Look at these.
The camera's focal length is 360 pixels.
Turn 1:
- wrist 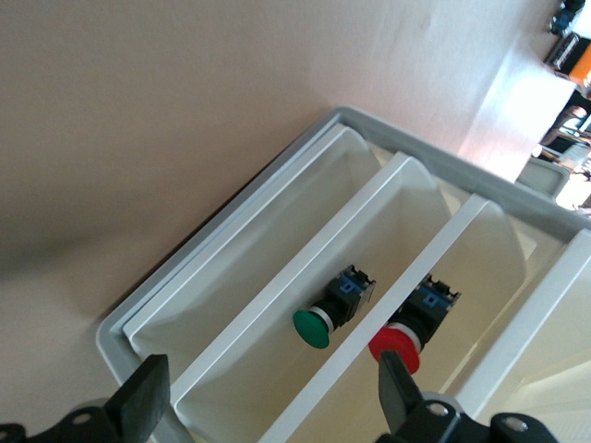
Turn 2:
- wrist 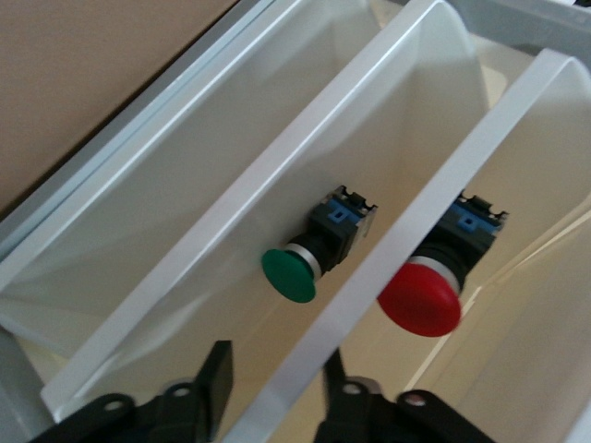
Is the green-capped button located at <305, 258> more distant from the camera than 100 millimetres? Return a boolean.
True
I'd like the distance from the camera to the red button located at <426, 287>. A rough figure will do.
163 millimetres
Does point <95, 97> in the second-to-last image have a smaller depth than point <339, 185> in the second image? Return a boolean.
True
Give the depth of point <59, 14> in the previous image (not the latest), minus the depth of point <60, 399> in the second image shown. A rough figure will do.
22 millimetres
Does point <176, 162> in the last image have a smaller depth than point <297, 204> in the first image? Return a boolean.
True
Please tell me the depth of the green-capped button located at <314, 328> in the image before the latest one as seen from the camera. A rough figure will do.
299 millimetres
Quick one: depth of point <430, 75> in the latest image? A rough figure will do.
211 millimetres
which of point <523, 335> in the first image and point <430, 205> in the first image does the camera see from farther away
Point <430, 205> in the first image
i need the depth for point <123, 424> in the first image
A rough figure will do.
112 millimetres
